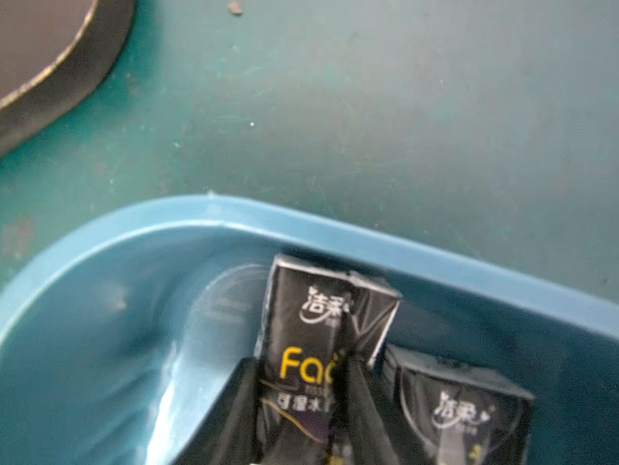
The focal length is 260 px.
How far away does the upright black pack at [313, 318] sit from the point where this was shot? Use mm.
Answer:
approx. 83 mm
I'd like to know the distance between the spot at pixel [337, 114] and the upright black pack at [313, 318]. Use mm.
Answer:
approx. 84 mm
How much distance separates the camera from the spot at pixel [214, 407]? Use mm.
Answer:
approx. 73 mm
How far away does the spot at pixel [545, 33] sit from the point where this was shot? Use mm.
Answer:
approx. 125 mm
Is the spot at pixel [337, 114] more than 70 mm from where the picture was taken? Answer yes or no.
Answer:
yes
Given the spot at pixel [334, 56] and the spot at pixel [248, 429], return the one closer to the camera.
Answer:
the spot at pixel [248, 429]
